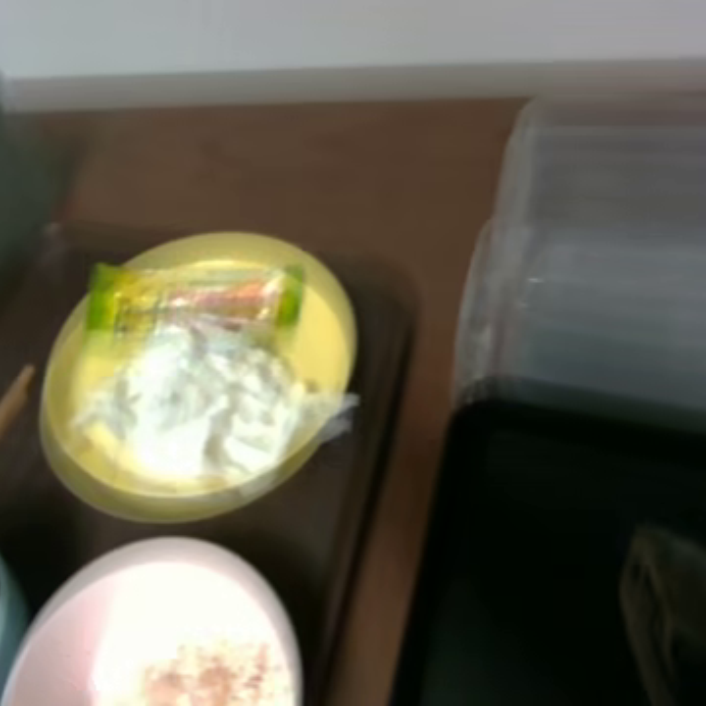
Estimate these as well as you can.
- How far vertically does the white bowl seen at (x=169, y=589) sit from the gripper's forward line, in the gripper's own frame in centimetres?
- 14.1 cm down
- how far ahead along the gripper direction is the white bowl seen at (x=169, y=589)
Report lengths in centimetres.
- 13.9 cm
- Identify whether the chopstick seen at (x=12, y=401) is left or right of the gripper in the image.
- left
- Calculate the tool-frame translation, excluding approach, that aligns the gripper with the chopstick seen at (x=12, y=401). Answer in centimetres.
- 17.8 cm left, 12.1 cm down
